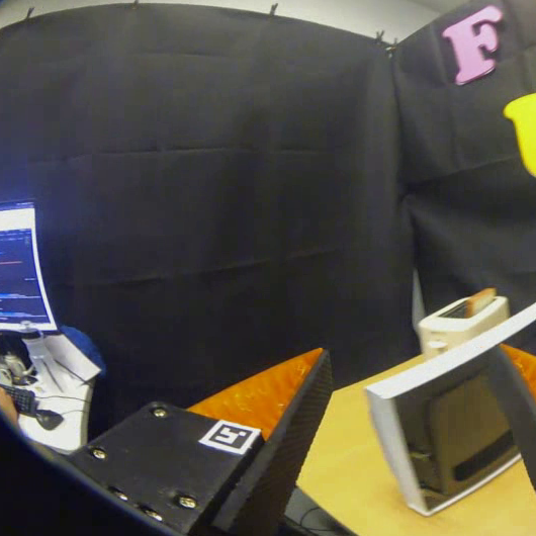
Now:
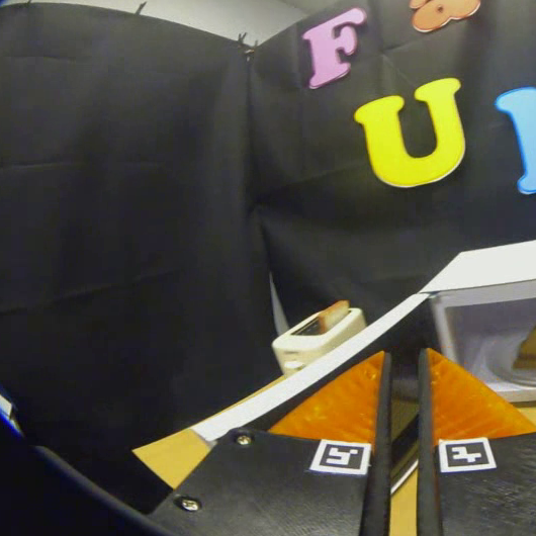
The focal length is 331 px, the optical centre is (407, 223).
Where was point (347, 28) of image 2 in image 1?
[486, 26]
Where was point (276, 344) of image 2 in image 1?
[423, 324]
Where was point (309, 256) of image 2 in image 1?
[459, 246]
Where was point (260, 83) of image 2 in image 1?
[406, 79]
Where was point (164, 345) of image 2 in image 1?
[302, 319]
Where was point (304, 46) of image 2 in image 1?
[446, 43]
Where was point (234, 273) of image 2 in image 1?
[383, 258]
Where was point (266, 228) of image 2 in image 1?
[417, 216]
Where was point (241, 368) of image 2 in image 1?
[379, 347]
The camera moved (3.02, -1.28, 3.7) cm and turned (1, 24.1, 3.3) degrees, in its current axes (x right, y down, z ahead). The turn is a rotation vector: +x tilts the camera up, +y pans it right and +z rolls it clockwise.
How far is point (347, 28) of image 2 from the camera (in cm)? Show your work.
Match in image 1: (486, 26)
Lens distortion: too large to triangulate
Depth by eye ≈ 92.6 cm
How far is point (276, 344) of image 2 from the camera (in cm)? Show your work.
Match in image 1: (423, 324)
Lens distortion: too large to triangulate
Depth by eye ≈ 52.1 cm
